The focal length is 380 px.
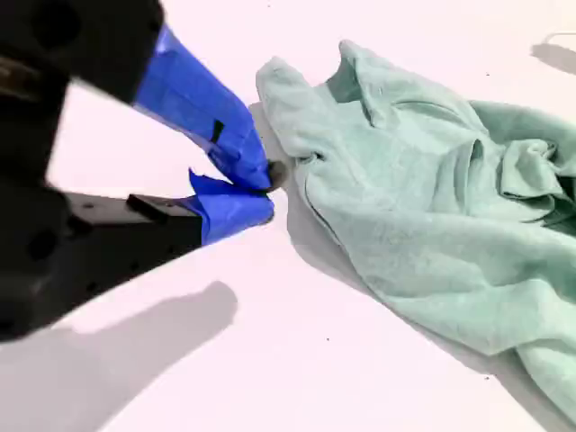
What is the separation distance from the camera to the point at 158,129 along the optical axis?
230 millimetres

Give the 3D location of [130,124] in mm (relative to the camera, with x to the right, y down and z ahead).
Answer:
(-105, -54, 231)

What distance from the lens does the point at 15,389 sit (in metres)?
0.123

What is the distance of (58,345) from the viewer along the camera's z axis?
0.135 metres

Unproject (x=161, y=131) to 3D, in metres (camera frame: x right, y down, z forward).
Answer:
(-0.086, -0.049, 0.229)

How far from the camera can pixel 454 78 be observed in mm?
304

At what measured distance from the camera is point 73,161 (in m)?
0.204

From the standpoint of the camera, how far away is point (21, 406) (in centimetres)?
12.0

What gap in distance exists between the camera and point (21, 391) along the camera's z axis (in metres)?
0.123

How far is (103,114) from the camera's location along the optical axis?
23.6cm

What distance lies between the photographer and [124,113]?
0.238 m
